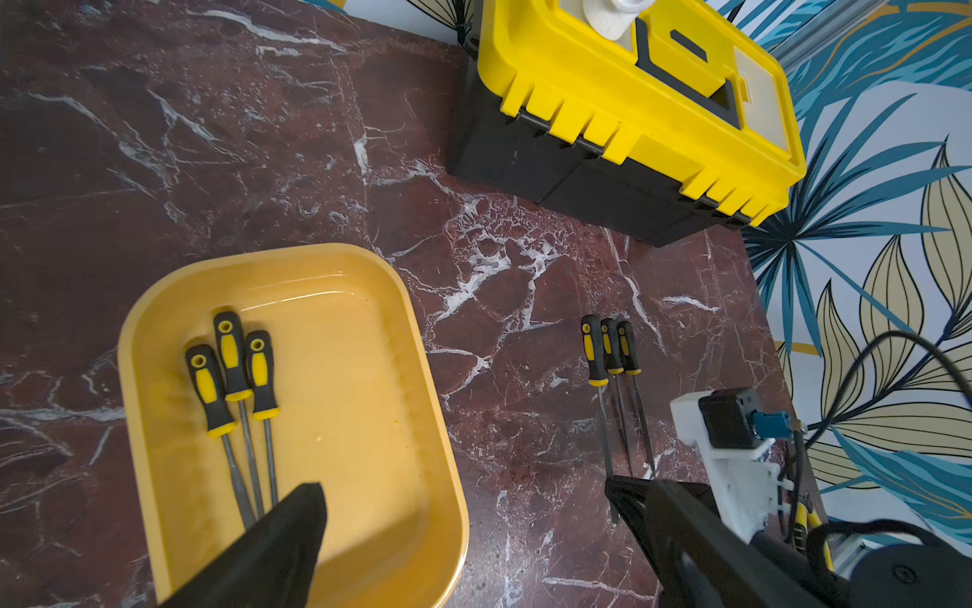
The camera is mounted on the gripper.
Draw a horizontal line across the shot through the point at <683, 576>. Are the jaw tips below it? No
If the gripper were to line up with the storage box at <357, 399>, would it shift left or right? Left
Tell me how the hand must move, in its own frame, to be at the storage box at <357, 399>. Left by 107 mm / down by 108 mm / forward by 158 mm
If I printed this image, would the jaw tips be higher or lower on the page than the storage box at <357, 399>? Lower
